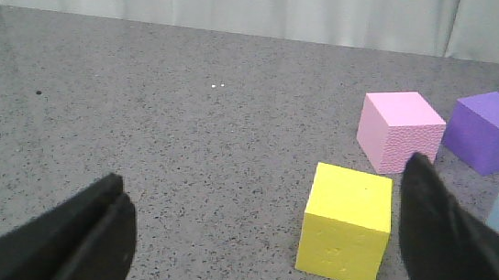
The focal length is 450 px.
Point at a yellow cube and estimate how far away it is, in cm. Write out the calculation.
Location: (347, 215)
Endpoints: (333, 278), (359, 172)
Apparent size = √((359 - 333)² + (278 - 172)²) = 109 px
True size ≈ 8.2 cm
Depth = focal length × true size / apparent size = 450 × 8.2 / 109 = 33.9 cm
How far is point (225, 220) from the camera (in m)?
0.385
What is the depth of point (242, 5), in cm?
71.3
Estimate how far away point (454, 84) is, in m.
0.643
